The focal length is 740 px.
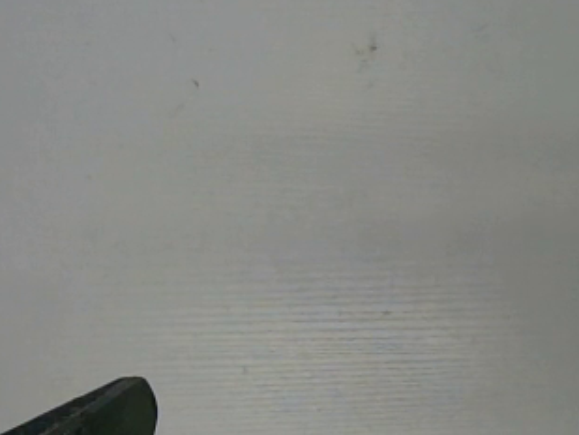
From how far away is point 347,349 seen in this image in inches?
13.90

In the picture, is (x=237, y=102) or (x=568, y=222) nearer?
(x=568, y=222)

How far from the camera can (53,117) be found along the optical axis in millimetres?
405

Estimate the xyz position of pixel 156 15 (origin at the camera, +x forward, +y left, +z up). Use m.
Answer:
(0.417, 0.068, 0.105)

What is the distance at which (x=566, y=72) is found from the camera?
1.267 ft

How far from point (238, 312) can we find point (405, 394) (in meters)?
0.09

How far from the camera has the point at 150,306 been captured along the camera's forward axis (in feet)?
1.21

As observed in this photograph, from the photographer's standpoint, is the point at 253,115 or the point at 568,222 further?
the point at 253,115

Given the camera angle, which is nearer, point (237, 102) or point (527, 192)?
point (527, 192)

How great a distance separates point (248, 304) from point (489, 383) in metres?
0.12

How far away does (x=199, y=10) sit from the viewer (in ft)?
1.36

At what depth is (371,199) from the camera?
375 millimetres

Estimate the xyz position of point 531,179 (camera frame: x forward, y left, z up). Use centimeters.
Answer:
(37.0, -12.5, 2.0)

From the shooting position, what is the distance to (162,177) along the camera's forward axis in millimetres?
389

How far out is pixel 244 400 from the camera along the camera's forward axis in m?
0.35

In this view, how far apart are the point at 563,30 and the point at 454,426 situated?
22.0cm

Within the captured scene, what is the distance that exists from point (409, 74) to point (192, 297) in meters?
0.16

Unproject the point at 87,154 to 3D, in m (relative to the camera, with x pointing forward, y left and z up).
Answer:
(0.397, 0.101, 0.030)

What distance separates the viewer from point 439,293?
1.171 ft

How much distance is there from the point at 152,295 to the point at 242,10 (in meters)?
0.16

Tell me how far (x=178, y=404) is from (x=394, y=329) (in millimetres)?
110
